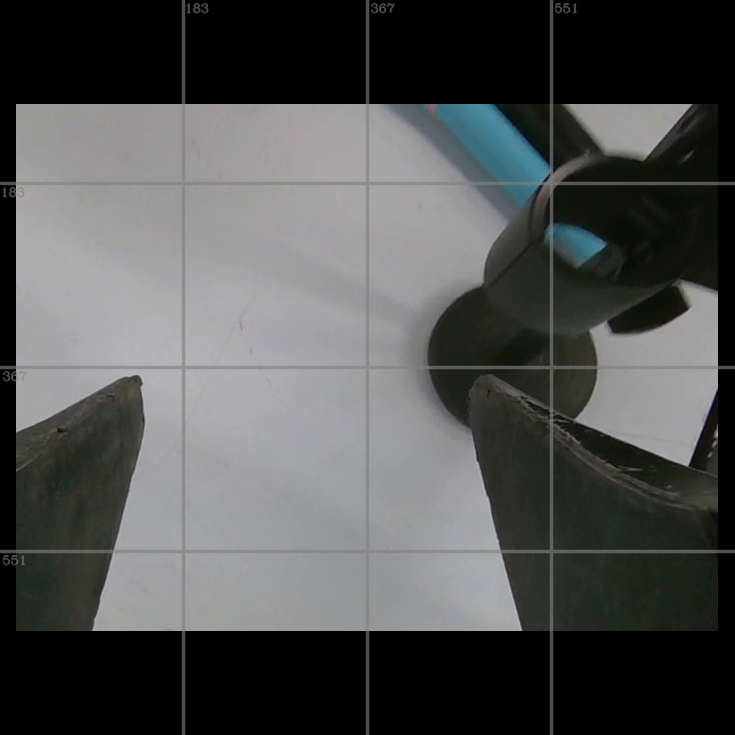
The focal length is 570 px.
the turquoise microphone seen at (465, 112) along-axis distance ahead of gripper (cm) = 30
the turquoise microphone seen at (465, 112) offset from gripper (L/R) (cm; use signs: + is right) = +12
